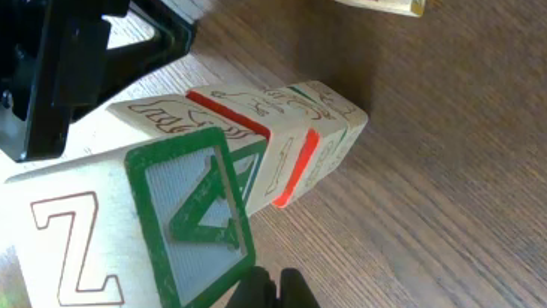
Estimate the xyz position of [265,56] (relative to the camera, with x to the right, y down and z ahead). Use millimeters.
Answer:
(-4, -46, 223)

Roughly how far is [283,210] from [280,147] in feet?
0.334

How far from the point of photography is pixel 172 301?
0.251 ft

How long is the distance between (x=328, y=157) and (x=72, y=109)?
0.295ft

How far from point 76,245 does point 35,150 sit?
75 millimetres

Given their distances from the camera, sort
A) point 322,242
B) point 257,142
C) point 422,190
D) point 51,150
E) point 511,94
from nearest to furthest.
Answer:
1. point 257,142
2. point 51,150
3. point 511,94
4. point 422,190
5. point 322,242

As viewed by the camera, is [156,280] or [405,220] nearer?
[156,280]

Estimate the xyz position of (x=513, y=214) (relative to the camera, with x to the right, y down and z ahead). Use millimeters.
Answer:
(94, 23, 192)

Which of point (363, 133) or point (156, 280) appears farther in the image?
point (363, 133)

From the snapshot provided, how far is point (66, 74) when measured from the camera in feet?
0.453

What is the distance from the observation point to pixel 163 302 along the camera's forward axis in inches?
2.97

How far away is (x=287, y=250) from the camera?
23.8cm

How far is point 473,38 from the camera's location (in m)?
0.185

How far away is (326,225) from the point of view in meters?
0.226

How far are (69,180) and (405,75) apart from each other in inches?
6.07

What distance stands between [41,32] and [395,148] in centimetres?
14.2

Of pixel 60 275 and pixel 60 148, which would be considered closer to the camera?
pixel 60 275

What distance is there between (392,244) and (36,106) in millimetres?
152

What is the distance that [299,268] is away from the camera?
0.237m

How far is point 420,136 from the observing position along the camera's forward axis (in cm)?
20.1

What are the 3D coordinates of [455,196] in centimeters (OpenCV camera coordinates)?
(7.4, 1.7, 20.0)

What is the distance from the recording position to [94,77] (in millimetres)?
147

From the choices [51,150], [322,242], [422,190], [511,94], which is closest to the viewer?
[51,150]
